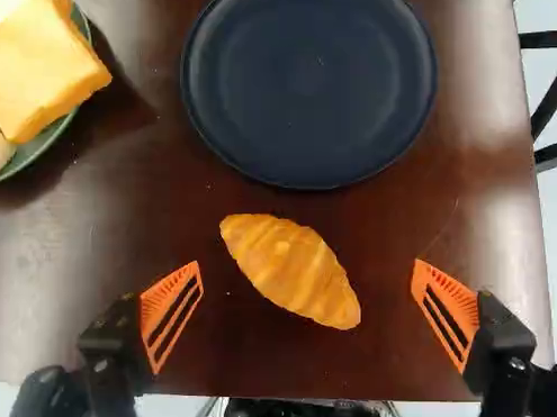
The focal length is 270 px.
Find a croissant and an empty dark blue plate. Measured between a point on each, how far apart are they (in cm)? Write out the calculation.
Croissant: pixel (292, 270), depth ≈ 21.2 cm
Empty dark blue plate: pixel (308, 73), depth ≈ 29.0 cm
Gap in the image plane ≈ 19.7 cm
Depth gap = 29.0 - 21.2 = 7.8 cm
Distance = √(gap in the image plane² + depth gap²) = √(19.7² + 7.8²) = 21.2 cm
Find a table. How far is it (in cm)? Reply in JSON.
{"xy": [161, 225], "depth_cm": 26.3}
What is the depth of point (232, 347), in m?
0.243
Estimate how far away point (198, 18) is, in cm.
28.4
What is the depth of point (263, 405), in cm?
82.4
